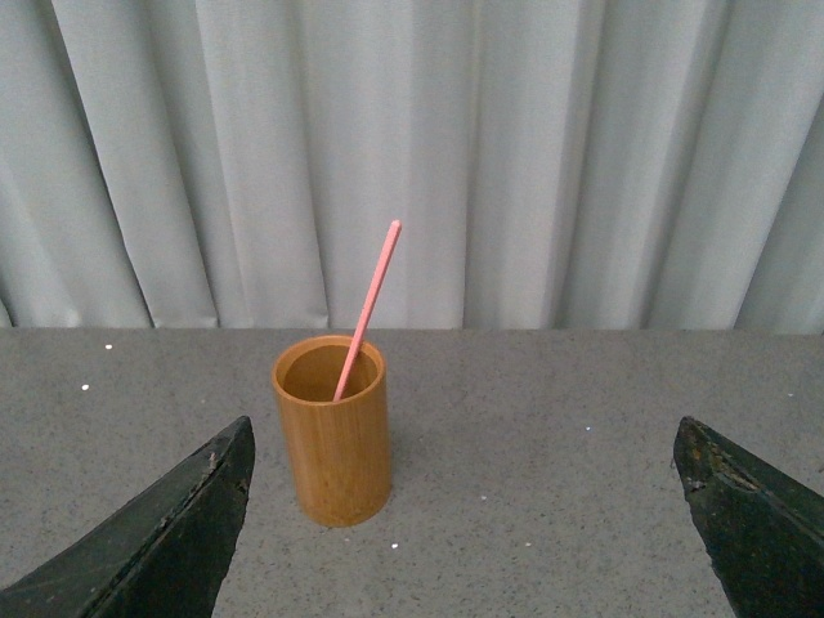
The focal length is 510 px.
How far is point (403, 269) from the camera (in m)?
0.61
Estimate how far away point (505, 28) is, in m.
0.50
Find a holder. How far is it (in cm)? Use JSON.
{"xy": [332, 429], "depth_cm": 34.6}
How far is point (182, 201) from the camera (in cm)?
57.2
